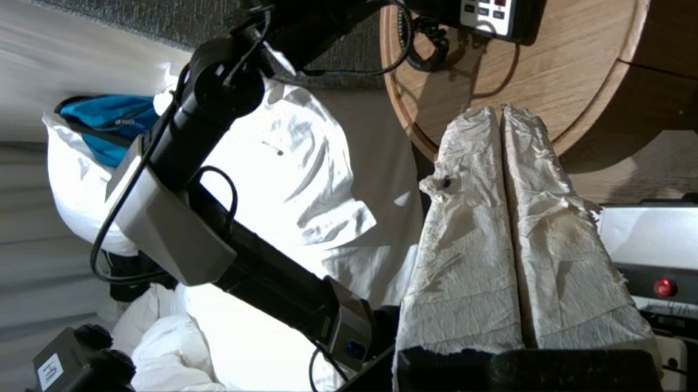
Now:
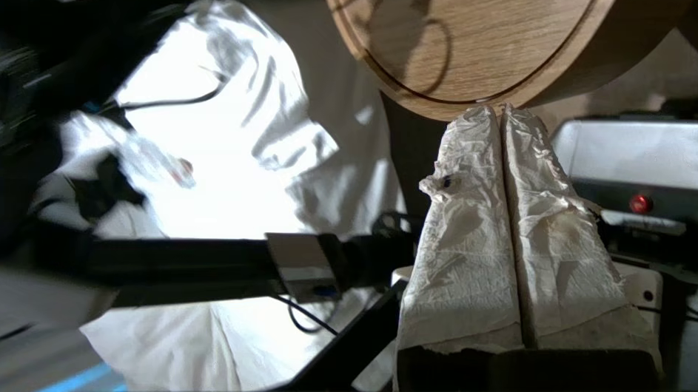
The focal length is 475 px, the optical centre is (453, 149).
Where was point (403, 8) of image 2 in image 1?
[451, 88]
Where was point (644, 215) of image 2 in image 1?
[669, 300]
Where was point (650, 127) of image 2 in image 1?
[671, 211]
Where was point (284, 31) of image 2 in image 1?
[340, 118]
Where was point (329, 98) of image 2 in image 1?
[373, 181]
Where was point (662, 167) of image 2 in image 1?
[684, 251]
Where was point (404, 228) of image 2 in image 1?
hidden
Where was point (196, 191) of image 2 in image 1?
hidden
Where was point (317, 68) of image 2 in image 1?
[364, 152]
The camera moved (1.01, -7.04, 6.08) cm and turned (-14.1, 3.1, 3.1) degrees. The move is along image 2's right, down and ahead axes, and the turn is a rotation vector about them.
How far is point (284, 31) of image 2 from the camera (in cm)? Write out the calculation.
Same point in image 1: (340, 118)
Lens distortion: small
Without the rotation = (340, 118) rotated by (14.1, -3.1, -3.1) degrees = (301, 2)
Disparity in y = 2 - 31 = -29 px
Pixels from centre = 2 - 149 = -147 px
Depth = (focal length * move down - pixels from centre * move ahead) / disparity = (475 * (-7.04) - (-147) * 6.08) / (-29) = (-3344 - (-893.76)) / (-29) = -2450.24 / (-29) = 84.5 cm
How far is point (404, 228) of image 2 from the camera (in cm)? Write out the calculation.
Same point in image 1: hidden, so can't triangulate
Depth by eye ~ 79.5 cm
